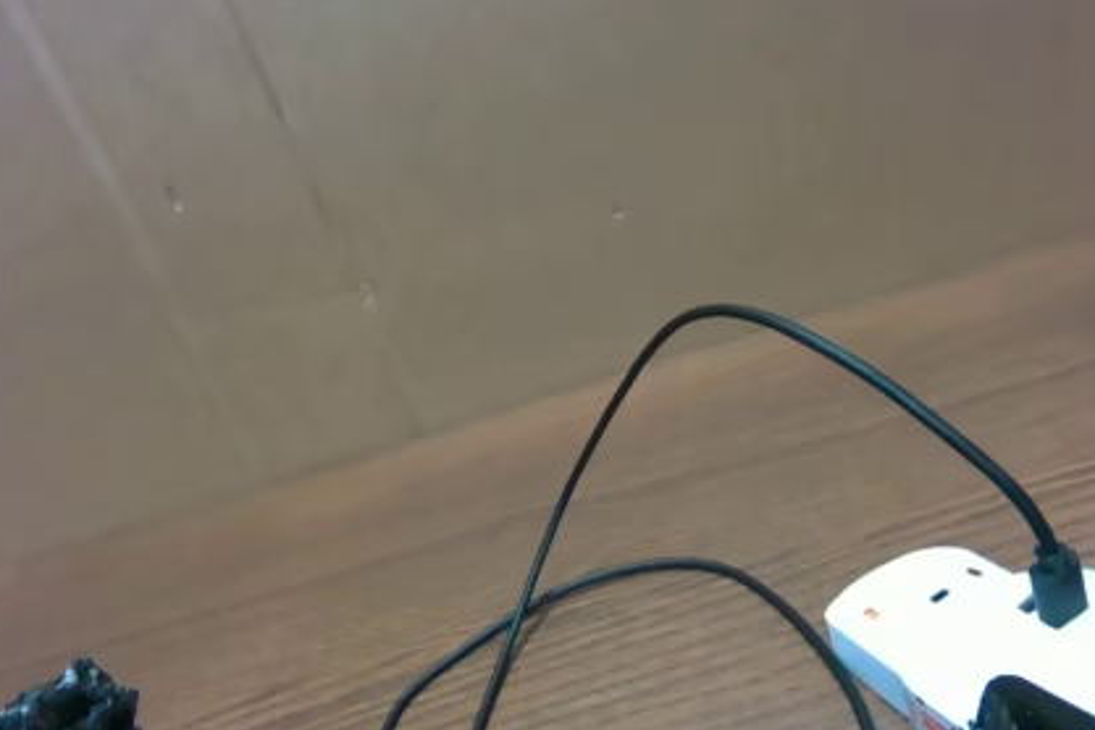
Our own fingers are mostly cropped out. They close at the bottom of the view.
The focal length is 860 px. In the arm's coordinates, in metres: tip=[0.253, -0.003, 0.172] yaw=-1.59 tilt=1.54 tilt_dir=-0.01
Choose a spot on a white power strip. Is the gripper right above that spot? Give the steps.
White power strip: pixel (933, 626)
Going straight down, the gripper lands: below the image
Gap right in the image ≈ 0.078 m
Gap up in the image ≈ 0.154 m
Image right, in the arm's axes = (cos(yaw), sin(yaw)) = (cos(-1.59), sin(-1.59)) = (-0.019, -1.000)
Image up, in the arm's axes = (-sin(yaw), cos(yaw)) = (1.000, -0.019)
Move = gap right × image right + gap up × image up = 0.078 × (-0.019, -1.000) + 0.154 × (1.000, -0.019) = (0.153, -0.081) m
Goal = tip + move = (0.253, -0.003) + (0.153, -0.081) = (0.406, -0.084) m
Distance to move = √(0.153² + (-0.081)²) = 0.173 m
Lined up (within 0.02 m)? 0.173 ≥ 0.02, so no
